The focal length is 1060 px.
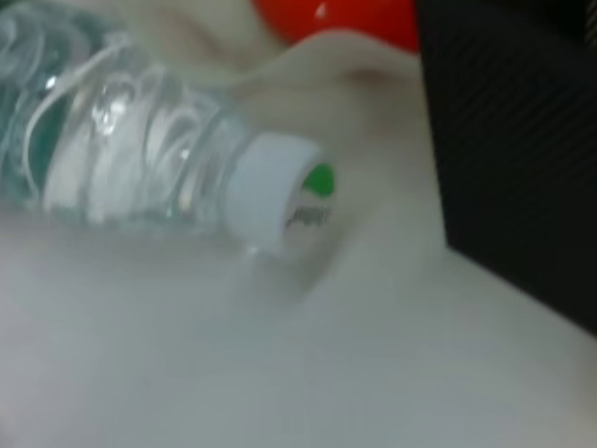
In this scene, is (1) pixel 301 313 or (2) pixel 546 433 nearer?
(2) pixel 546 433

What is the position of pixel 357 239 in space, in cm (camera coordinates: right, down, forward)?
(1.7, 0.5, 31.6)

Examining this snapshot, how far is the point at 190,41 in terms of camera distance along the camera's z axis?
1.072ft

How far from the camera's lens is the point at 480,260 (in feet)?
0.980

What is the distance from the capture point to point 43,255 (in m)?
0.334

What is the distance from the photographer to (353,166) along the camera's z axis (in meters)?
0.331

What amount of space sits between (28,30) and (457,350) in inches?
5.74

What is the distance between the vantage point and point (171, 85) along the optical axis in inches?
11.78

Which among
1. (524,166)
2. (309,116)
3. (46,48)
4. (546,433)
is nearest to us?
(524,166)

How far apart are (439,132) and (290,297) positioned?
0.252 feet

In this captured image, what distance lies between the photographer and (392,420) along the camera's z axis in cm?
28.1

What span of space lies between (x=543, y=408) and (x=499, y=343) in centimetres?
2.3

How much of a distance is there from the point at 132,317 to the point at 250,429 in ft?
0.174

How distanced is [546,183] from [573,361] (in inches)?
2.56

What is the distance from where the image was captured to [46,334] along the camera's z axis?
0.318 meters

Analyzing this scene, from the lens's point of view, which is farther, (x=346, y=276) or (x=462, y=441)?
(x=346, y=276)

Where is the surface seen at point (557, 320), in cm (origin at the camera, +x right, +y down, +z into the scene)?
(7.1, 2.7, 28.8)

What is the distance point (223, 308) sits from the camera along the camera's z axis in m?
0.311

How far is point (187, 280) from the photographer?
1.047ft

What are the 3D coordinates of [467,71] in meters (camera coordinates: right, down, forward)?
(0.036, -0.033, 0.227)

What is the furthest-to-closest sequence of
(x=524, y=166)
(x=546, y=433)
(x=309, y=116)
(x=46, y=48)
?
(x=309, y=116), (x=46, y=48), (x=546, y=433), (x=524, y=166)

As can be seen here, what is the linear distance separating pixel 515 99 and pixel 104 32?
0.133m
